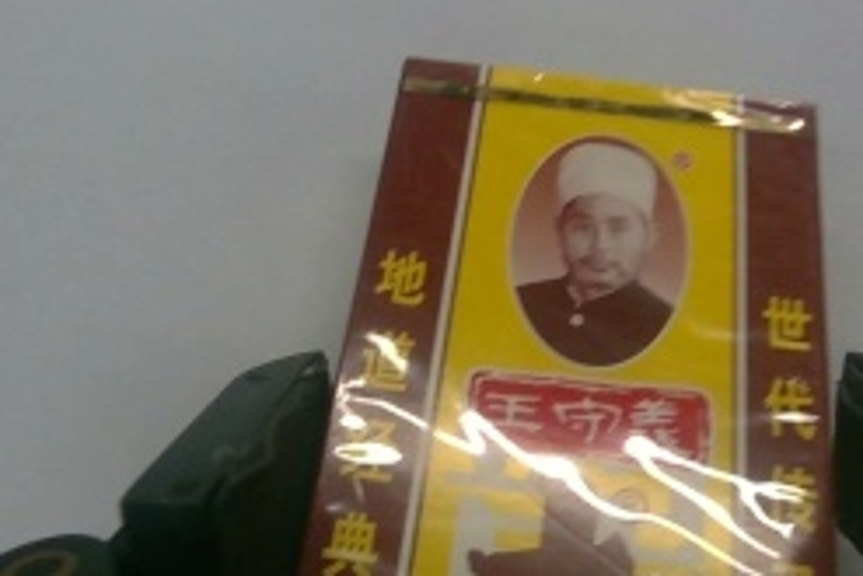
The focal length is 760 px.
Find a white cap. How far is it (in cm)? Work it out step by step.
Pixel: (602, 169)
Edge pixels: (561, 170), (655, 182)
Apparent size = sqrt((655 - 561)**2 + (182 - 170)**2) = 95 px
Physical size ~ 1.1 cm
Distance from the camera = focal length * physical size / apparent size = 760 * 1.1 / 95 = 8.8 cm
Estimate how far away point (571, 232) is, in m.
0.089
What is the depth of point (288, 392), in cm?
8.1
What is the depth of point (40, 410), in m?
0.112
